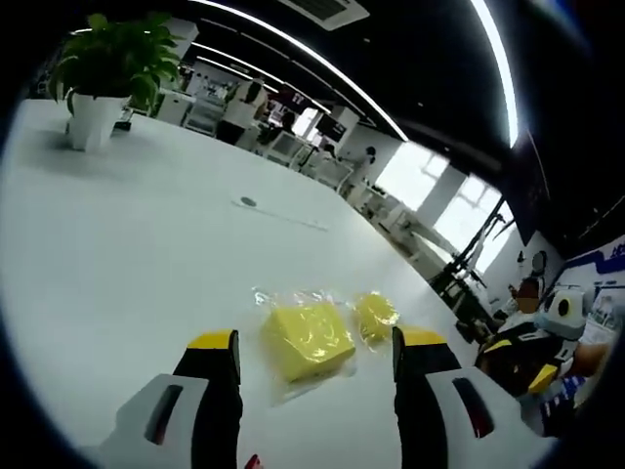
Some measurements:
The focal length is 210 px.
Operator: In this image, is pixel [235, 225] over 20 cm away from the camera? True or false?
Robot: True.
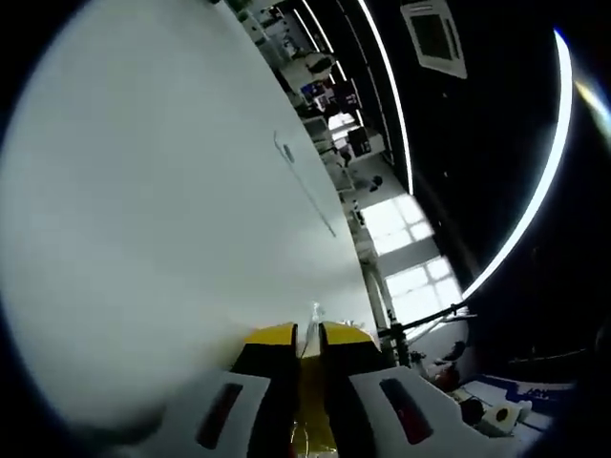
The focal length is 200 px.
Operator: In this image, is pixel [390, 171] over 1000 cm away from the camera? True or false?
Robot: False.
